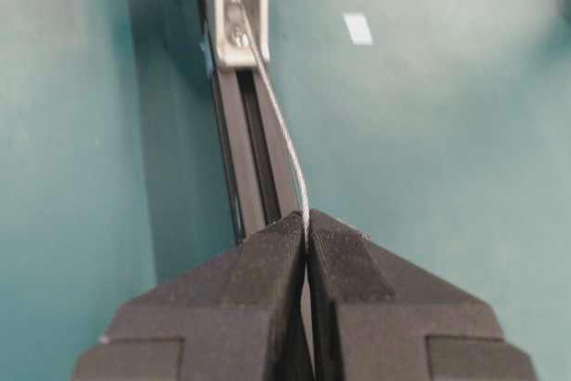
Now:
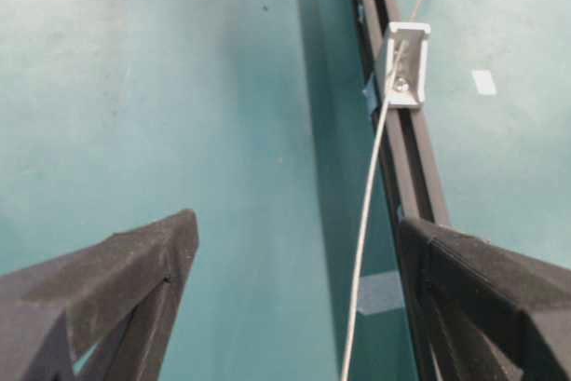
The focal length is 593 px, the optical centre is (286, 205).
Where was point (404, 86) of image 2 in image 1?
[244, 39]
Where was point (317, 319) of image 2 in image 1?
hidden
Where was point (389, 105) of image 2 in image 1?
[224, 66]
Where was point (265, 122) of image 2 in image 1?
[76, 92]
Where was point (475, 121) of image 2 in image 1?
[346, 78]
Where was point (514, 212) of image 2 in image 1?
[392, 189]
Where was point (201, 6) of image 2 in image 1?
out of view
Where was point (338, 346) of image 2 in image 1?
out of view
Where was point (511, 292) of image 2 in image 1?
on the gripper
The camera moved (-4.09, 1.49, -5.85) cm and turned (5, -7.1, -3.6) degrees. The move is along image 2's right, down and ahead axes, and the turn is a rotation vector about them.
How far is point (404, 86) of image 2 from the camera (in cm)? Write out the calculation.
Same point in image 1: (244, 39)
Lens distortion: small
Corrected for the turn = (244, 39) rotated by (-5, 7.1, 3.6) degrees = (326, 94)
Disparity in x = 326 − 404 = -78 px
Pixels from centre = 326 − 286 = 40 px
Depth = (focal length × move right − pixels from centre × move ahead) ÷ disparity = (593 × (-4.09) − 40 × (-5.85)) ÷ (-78) = (-2425.37 − (-234)) ÷ (-78) = -2191.37 ÷ (-78) = 28.1 cm
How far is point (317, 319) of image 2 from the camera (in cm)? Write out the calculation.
Same point in image 1: hidden, so can't triangulate
Depth ≈ 25.5 cm
